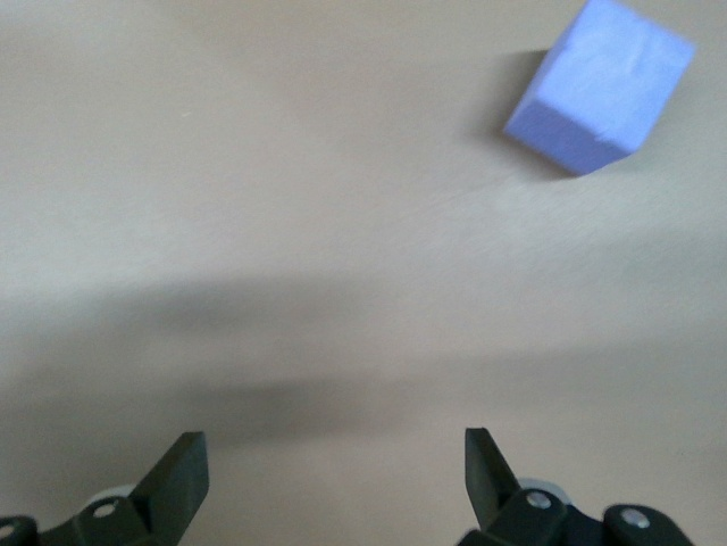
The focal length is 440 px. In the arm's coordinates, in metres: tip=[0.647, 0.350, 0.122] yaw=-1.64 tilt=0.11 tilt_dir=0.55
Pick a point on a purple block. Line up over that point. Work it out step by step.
Purple block: pixel (592, 105)
Going straight down, the gripper lands at: (360, 361)
Error right in the image ≈ 0.126 m
Error up in the image ≈ 0.145 m
Image right, in the arm's axes = (cos(yaw), sin(yaw)) = (cos(-1.64), sin(-1.64)) = (-0.069, -0.998)
Image up, in the arm's axes = (-sin(yaw), cos(yaw)) = (0.998, -0.069)
Move = error right * image right + error up * image up = 0.126 * (-0.069, -0.998) + 0.145 * (0.998, -0.069) = (0.136, -0.136) m
Target = tip + move = (0.647, 0.350) + (0.136, -0.136) = (0.783, 0.214) m
Distance to move = sqrt(0.136^2 + (-0.136)^2) = 0.192 m
Lined up to begin with (within 0.02 m)? 0.192 >= 0.02, so no
